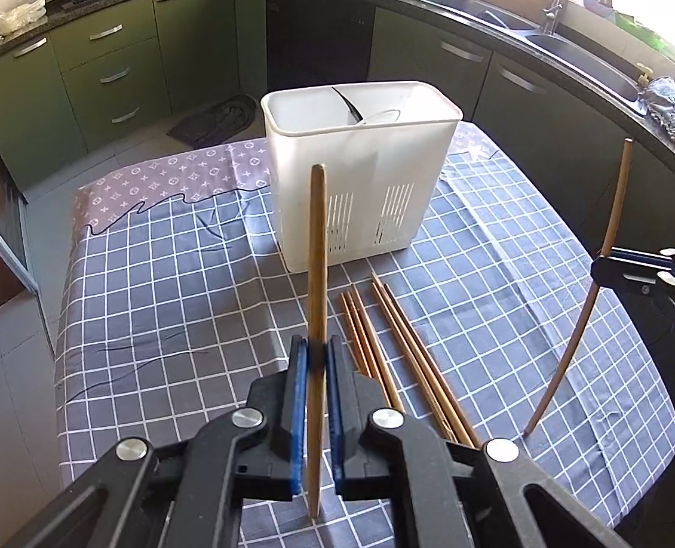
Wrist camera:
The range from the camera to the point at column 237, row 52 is 1572 millimeters.
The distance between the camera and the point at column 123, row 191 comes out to 394 millimeters.
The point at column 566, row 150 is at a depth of 720 millimeters.
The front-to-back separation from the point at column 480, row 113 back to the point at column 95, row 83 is 318 millimeters.
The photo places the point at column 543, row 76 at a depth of 660 millimeters.
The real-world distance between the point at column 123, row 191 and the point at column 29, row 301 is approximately 1102 millimeters.
